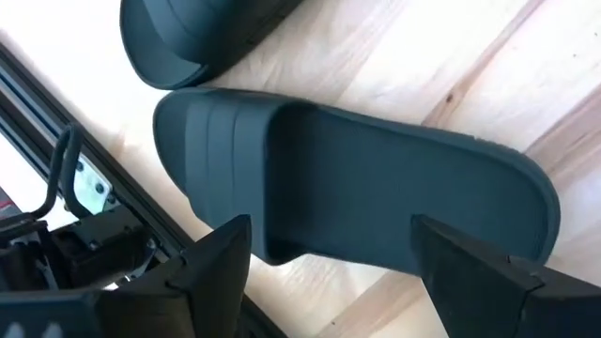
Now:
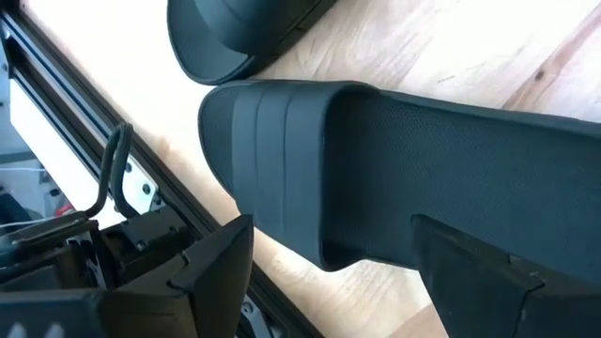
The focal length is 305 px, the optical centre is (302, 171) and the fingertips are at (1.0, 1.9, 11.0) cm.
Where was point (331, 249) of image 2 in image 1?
[276, 244]
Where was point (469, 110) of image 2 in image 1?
[394, 126]
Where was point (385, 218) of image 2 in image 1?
[325, 217]
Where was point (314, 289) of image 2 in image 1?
[263, 281]
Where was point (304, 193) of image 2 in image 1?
[250, 196]
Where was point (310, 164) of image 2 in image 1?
[255, 171]
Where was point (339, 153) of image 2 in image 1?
[283, 160]
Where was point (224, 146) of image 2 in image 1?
[178, 150]
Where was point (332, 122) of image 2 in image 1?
[275, 134]
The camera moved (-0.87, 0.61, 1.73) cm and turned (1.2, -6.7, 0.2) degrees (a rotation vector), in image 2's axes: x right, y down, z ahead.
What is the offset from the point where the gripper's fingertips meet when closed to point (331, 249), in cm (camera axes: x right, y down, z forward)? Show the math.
Same point in image 1: (276, 244)
Lens distortion: small
With the camera's turn undone = (276, 244) rotated by (-1.2, 6.7, -0.2) degrees = (312, 251)
Disparity in x = 312 − 331 = -19 px
Pixels from centre = 312 − 302 = 10 px
Depth = (focal length × move right − pixels from centre × move ahead) / disparity = (305 × (-0.87) − 10 × 1.73) / (-19) = (-265.35 − 17.3) / (-19) = -282.65 / (-19) = 14.9 cm
Right of the camera = (x − centre x) × depth / focal length = (331 − 302) × 14.9 / 305 = 1.4 cm
Down from the camera = (y − centre y) × depth / focal length = (249 − 171) × 14.9 / 305 = 3.8 cm
Offset = (right, down, depth) − fingertips = (1.4, 3.8, 14.9) − (1.0, 1.9, 11.0) = (0.4, 1.9, 3.9) cm
Between the fingers? no
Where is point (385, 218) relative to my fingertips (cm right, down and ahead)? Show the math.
Same point in image 1: (325, 217)
Lens distortion: small
With the camera's turn undone = (325, 217) rotated by (-1.2, 6.7, -0.2) degrees = (362, 224)
Disparity in x = 362 − 385 = -23 px
Pixels from centre = 362 − 302 = 60 px
Depth = (focal length × move right − pixels from centre × move ahead) / disparity = (305 × (-0.87) − 60 × 1.73) / (-23) = (-265.35 − 103.8) / (-23) = -369.15 / (-23) = 16.1 cm
Right of the camera = (x − centre x) × depth / focal length = (385 − 302) × 16.1 / 305 = 4.4 cm
Down from the camera = (y − centre y) × depth / focal length = (218 − 171) × 16.1 / 305 = 2.5 cm
Offset = (right, down, depth) − fingertips = (4.4, 2.5, 16.1) − (1.0, 1.9, 11.0) = (3.4, 0.6, 5.1) cm
Between the fingers? no
